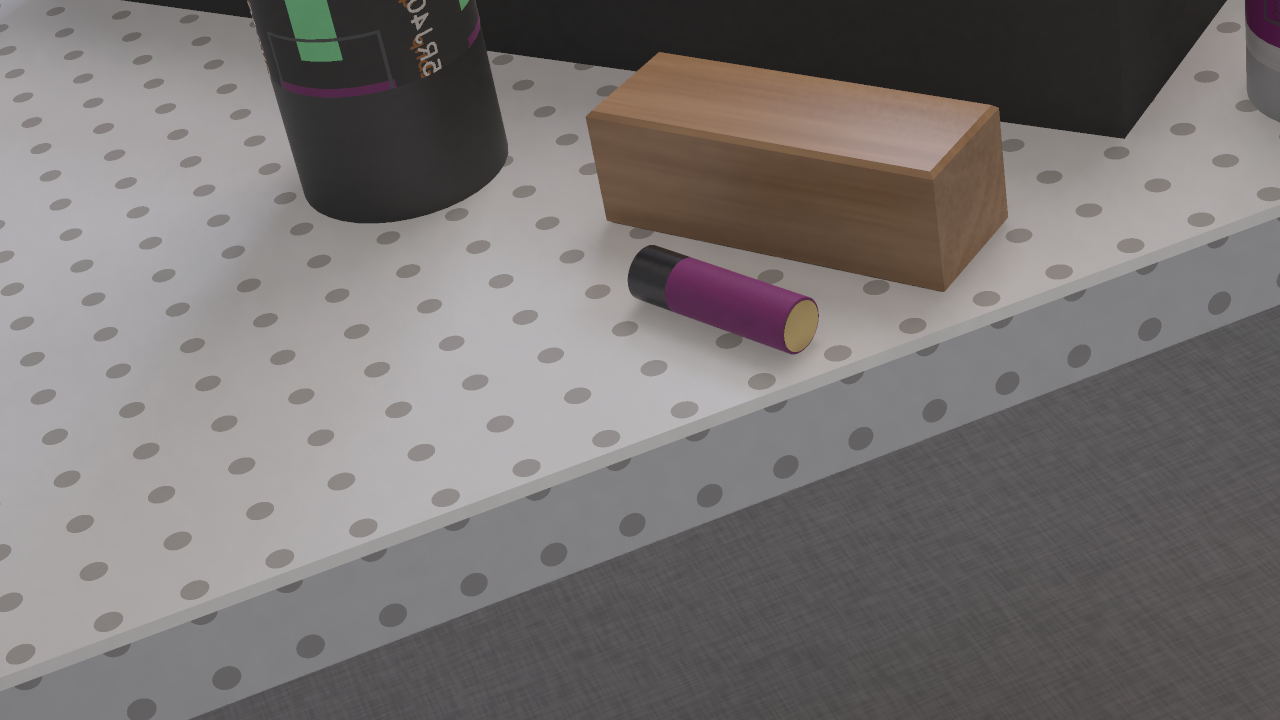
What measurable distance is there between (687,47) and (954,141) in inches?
5.35

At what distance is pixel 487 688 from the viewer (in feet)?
5.329

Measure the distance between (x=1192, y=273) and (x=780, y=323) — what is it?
107 millimetres

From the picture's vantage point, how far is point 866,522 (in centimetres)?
170.5

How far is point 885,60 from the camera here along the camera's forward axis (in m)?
0.620

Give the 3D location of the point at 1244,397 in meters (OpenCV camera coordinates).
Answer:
(0.470, 0.029, 1.752)

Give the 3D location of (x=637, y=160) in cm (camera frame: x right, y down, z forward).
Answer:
(-0.1, -5.1, 58.1)

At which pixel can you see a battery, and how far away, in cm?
[724, 299], 54.1 cm

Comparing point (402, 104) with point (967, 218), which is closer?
point (967, 218)

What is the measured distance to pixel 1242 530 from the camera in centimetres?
162.8

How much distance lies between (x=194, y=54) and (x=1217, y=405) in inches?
46.71

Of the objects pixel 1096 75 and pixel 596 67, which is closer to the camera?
pixel 1096 75

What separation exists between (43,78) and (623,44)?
20.1 cm

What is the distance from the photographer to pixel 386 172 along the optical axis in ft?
2.010

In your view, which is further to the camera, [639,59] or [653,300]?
[639,59]

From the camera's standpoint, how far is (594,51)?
2.213ft

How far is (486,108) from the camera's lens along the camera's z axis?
0.624 m

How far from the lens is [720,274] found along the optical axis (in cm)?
54.6
